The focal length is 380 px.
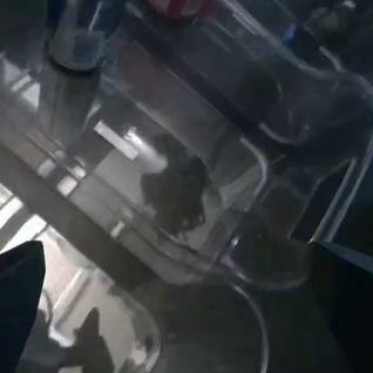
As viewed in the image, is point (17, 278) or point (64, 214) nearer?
point (17, 278)

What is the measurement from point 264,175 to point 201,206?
69 mm

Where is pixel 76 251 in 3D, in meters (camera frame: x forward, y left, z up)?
(0.252, 0.075, -0.044)

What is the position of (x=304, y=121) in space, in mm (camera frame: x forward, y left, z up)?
(321, -94, 53)

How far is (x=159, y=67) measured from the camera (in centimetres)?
33.0

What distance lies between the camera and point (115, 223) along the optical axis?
0.269 m

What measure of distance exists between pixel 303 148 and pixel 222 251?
4.68 inches

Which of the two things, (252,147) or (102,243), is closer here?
(102,243)

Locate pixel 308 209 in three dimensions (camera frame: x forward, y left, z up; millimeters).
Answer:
(246, -75, -14)

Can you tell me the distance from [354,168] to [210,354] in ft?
0.513

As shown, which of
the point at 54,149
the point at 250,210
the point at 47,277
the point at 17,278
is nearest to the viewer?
the point at 17,278

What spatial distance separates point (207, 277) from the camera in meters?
0.285

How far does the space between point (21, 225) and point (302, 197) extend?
188 millimetres

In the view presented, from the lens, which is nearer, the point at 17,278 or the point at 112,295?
the point at 17,278

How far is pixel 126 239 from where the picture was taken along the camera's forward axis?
26.9cm

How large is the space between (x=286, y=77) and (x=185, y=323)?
0.196 m

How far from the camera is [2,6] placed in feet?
0.946

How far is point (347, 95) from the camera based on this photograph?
0.895ft

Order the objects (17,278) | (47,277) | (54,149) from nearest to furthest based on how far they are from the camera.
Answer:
(17,278) → (47,277) → (54,149)

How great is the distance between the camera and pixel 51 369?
224mm

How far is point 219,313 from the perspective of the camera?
280mm

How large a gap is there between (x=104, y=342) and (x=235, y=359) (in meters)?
0.096

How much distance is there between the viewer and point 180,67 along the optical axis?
0.339m
